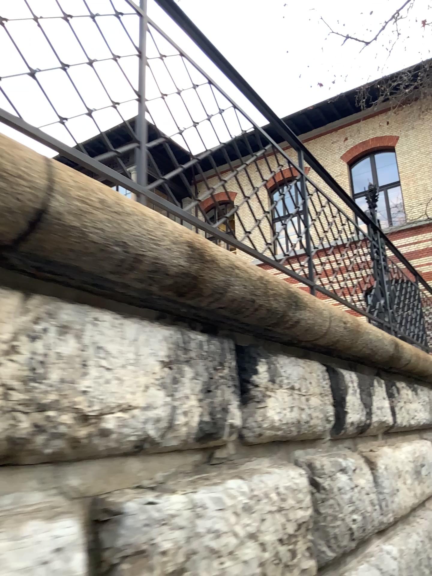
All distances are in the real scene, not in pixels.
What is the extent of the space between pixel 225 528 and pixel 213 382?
39 centimetres

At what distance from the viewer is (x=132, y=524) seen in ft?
3.29

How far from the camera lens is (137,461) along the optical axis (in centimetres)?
117

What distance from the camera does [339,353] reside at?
2.33 m

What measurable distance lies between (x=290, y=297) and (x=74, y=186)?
0.99m

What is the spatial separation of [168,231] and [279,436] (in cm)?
95

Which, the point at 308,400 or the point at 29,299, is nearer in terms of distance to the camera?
the point at 29,299

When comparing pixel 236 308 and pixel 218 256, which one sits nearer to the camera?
pixel 218 256

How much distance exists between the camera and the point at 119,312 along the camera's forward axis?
4.03ft

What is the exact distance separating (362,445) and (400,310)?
5.79ft

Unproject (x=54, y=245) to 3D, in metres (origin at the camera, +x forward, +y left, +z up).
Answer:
(0.93, 0.31, 0.07)

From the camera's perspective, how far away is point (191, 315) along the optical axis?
1.49m

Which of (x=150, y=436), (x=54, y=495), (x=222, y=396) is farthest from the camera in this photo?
(x=222, y=396)

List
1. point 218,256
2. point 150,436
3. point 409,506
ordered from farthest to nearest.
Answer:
point 409,506, point 218,256, point 150,436

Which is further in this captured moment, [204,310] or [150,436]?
[204,310]

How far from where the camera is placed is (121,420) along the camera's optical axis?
1072mm

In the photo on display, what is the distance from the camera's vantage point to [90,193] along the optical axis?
3.10 feet

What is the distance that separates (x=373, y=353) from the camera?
2.56 m

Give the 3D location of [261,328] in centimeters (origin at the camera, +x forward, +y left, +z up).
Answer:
(174, -17, -17)

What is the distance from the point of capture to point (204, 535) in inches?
45.1

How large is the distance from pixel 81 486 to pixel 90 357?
0.27 meters

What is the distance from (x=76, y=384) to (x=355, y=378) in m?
1.83

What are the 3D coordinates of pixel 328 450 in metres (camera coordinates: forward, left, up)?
(2.09, -0.50, -0.74)
